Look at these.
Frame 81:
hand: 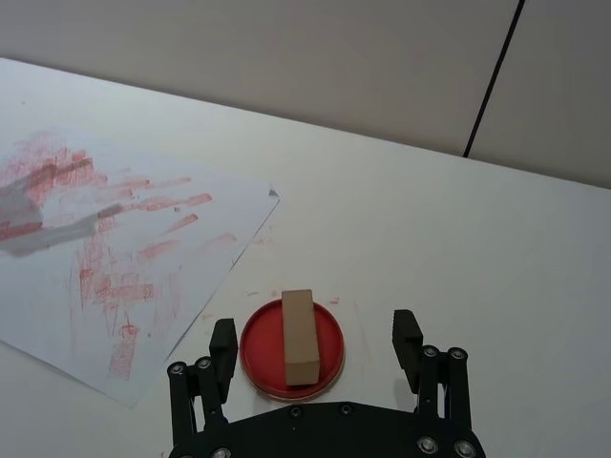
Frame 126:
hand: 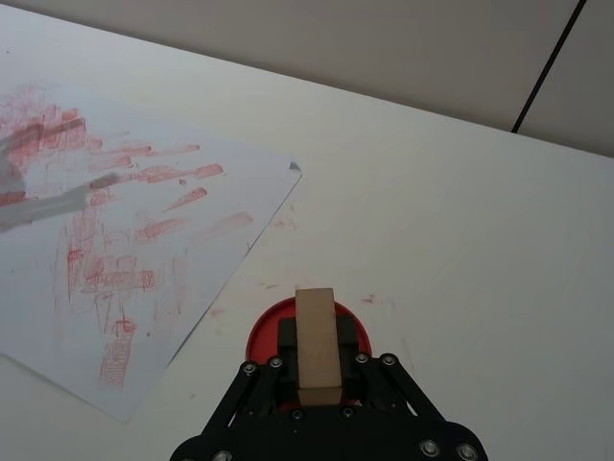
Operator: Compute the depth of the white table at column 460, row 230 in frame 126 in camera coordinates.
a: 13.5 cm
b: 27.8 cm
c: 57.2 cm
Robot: b
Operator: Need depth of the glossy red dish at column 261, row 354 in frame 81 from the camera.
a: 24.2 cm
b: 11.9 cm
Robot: a
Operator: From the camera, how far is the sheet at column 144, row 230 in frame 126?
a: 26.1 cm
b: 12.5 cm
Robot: a
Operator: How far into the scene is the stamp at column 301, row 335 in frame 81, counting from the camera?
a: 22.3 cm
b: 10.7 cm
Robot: a
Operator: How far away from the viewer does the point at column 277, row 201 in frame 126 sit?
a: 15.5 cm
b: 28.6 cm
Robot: b
